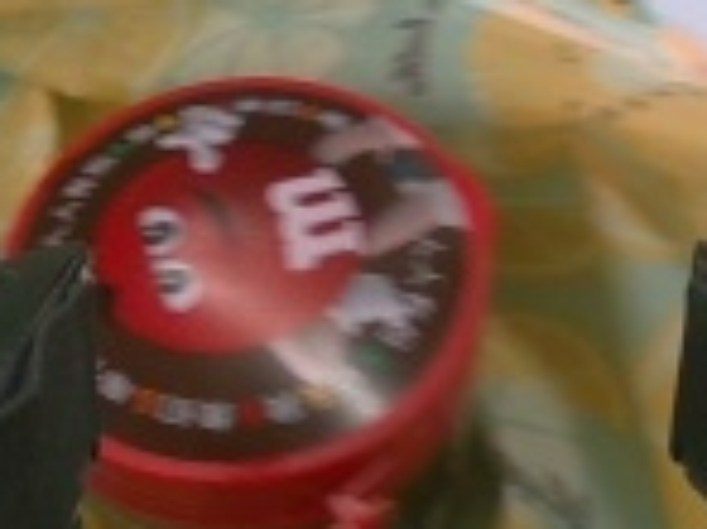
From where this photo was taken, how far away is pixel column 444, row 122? 16.0 cm
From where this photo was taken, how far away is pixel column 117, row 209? 13.9 cm
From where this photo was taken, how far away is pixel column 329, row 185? 13.9 cm
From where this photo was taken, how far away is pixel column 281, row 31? 17.7 cm
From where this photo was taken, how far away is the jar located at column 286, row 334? 12.7 cm
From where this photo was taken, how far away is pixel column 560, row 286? 16.2 cm
